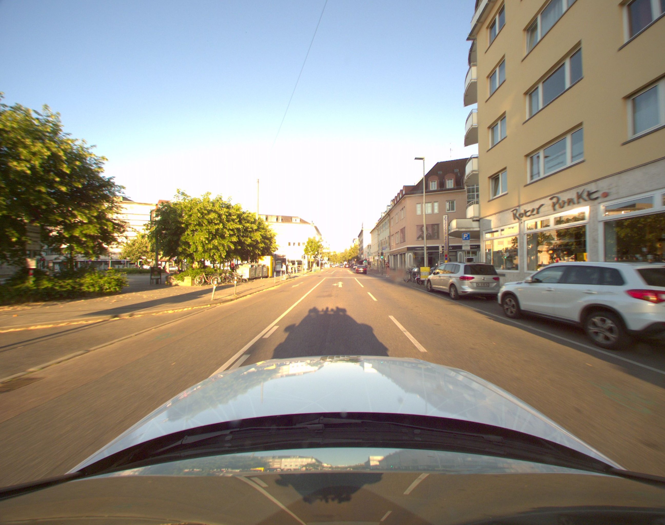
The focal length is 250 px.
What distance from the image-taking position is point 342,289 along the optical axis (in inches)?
571

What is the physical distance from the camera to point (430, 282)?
13.5m

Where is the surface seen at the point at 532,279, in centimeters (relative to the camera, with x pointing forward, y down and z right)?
(653, 47, 512)

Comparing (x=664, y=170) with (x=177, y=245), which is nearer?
(x=664, y=170)

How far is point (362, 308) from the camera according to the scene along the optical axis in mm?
8274

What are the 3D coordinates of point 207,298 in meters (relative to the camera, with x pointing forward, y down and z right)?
(10.94, 1.64, -5.68)

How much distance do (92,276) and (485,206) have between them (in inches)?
867

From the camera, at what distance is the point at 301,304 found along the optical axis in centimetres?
928

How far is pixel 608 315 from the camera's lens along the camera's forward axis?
178 inches

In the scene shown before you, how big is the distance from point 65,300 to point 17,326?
17.1 ft

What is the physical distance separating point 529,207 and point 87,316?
18.0m

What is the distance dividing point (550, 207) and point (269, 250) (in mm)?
25184

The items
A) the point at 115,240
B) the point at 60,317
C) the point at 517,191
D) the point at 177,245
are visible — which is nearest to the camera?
the point at 60,317

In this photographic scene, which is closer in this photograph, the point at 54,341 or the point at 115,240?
the point at 54,341

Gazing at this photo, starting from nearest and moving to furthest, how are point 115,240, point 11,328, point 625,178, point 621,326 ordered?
point 621,326
point 11,328
point 625,178
point 115,240

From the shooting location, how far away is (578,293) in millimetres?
5117

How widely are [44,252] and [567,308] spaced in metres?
19.0

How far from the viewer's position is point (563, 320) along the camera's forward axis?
5.45m

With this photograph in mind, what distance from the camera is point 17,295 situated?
9.29 meters

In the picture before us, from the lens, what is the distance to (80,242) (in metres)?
11.1

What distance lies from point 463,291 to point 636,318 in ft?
19.8

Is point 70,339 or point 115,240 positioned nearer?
point 70,339

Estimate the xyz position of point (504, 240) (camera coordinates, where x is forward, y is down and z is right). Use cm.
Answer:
(1622, -132, 1093)
